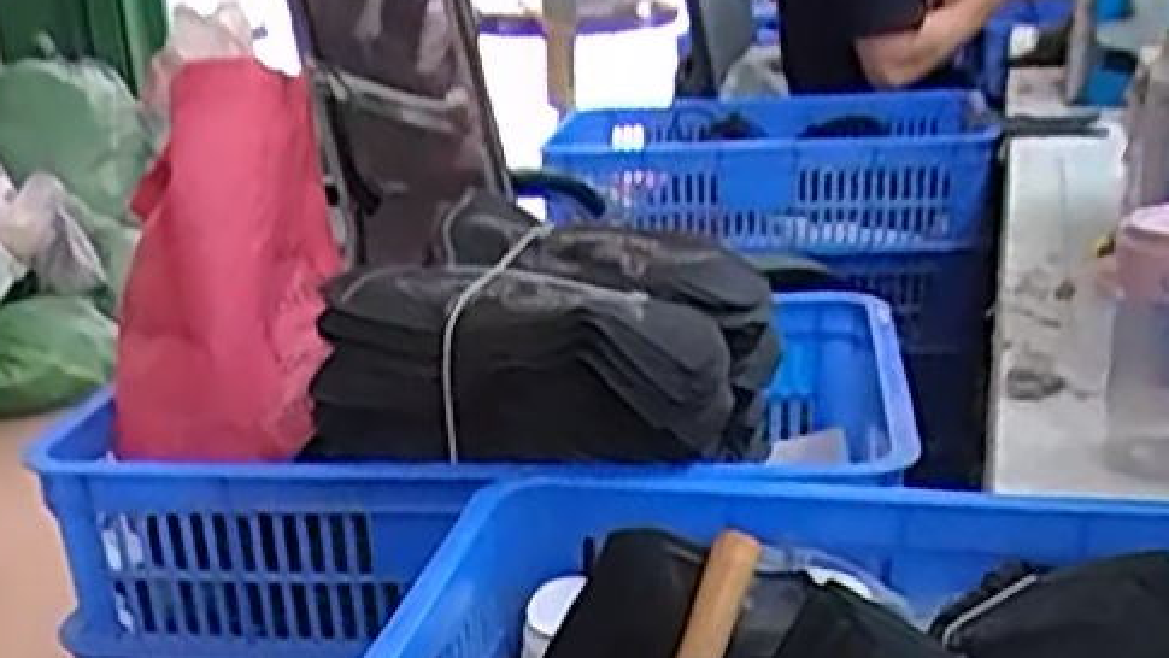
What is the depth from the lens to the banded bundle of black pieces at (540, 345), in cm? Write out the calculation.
Edge pixels: (317, 327), (776, 327)
Actual size across the line of sight ≈ 30.1 cm
Apparent size = 776 - 317 = 459 px
Focal length ≈ 1530 px
Depth = focal length · actual size / apparent size = 1530 · 30.1 / 459 = 100.3 cm
